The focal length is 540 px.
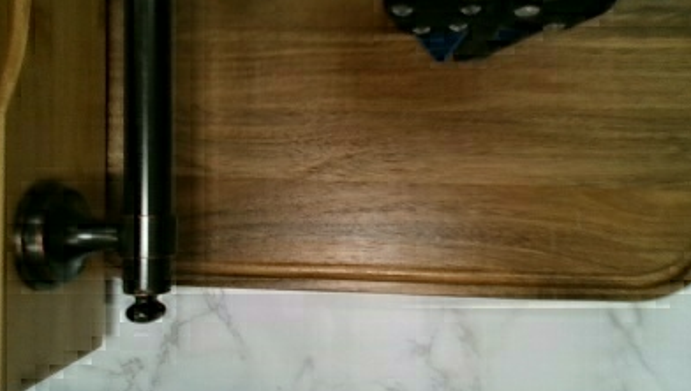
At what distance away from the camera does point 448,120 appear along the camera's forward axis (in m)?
0.314

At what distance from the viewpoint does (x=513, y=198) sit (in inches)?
12.23

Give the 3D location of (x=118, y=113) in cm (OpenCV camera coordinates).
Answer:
(-13.3, -4.8, 32.1)

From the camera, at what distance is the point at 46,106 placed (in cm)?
25.5

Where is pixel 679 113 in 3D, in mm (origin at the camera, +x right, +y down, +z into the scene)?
(188, -46, 307)

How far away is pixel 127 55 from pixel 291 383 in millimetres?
204

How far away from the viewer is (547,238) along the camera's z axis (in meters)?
0.309

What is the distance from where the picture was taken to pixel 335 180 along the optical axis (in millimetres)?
316

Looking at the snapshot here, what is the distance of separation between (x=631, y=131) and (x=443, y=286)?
13.8 cm

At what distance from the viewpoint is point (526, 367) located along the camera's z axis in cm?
31.8

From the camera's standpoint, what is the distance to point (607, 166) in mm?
308

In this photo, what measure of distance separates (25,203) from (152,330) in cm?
12.6

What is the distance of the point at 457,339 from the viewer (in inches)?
12.64

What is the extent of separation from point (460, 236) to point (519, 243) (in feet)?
0.108

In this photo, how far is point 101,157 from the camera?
31.1 cm

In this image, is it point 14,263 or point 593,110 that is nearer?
point 14,263

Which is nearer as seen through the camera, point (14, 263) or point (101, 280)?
point (14, 263)

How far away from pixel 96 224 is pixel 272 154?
106mm

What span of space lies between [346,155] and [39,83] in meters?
0.158

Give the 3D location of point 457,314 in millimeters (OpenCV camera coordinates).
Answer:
(66, 70, 321)
